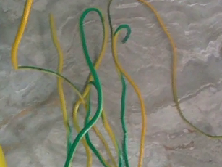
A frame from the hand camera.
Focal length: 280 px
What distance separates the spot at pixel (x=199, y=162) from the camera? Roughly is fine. approximately 263 mm
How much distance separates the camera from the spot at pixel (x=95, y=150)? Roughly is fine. approximately 189 mm
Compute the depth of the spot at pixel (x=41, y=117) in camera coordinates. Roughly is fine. approximately 195 mm
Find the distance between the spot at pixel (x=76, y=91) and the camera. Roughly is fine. approximately 208 mm
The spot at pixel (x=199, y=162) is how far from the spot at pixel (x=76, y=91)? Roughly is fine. approximately 137 mm
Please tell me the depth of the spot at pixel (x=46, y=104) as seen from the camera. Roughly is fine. approximately 197 mm
